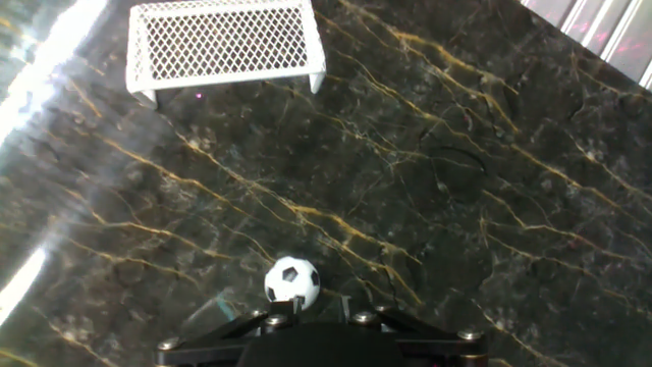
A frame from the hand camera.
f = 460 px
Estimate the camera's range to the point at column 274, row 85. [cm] Its depth is about 32.4 centimeters.
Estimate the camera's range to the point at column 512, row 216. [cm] Its depth is about 34.4 centimeters.
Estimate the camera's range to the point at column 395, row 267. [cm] Its depth is about 33.1 centimeters.
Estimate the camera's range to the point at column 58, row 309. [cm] Its depth is about 30.0 centimeters.
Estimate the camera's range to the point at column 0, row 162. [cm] Its depth is about 29.9 centimeters.
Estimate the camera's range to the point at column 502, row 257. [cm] Its depth is about 34.2 centimeters.
